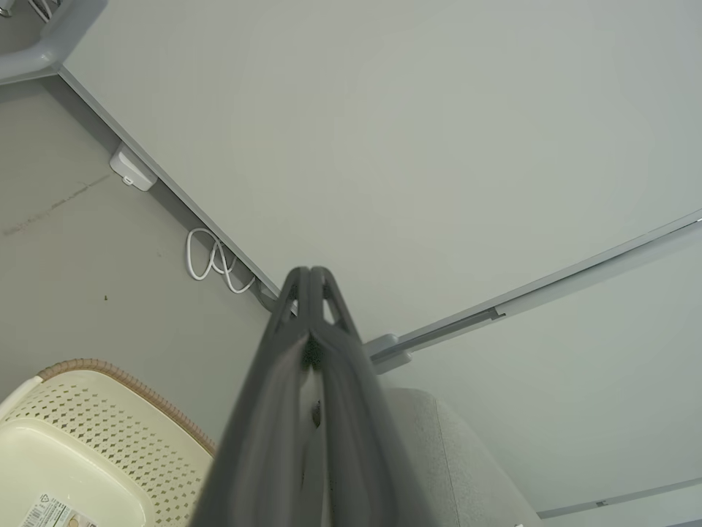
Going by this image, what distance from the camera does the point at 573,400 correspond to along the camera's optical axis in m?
1.084

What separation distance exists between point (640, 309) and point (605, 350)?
0.143m

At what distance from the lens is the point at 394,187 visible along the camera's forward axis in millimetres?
726

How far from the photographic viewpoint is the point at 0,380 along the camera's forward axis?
389mm

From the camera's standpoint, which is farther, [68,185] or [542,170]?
[542,170]

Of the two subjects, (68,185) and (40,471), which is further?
(68,185)

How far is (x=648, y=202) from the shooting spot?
0.736 metres

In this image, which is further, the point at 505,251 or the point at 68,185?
the point at 505,251

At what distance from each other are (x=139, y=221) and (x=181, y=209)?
0.136 metres

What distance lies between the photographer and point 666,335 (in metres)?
0.926

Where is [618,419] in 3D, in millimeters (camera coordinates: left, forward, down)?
(-803, 1124, 468)

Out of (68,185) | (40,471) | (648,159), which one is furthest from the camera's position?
(648,159)

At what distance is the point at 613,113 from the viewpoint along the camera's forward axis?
642mm

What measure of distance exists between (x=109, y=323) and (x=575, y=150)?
87.4cm

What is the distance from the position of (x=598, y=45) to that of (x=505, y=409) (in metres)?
0.965

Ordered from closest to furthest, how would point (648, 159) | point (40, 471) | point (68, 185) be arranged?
point (40, 471) < point (68, 185) < point (648, 159)

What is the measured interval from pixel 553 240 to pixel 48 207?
96.4 centimetres

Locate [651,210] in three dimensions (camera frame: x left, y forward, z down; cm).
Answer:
(-60.4, 74.7, -10.7)

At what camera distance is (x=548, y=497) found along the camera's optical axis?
1432mm

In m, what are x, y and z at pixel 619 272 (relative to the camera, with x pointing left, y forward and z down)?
(-0.594, 0.829, 0.020)

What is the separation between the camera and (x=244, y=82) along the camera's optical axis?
612mm

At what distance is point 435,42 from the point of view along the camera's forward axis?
57.9 cm

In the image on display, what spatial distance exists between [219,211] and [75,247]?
0.285m
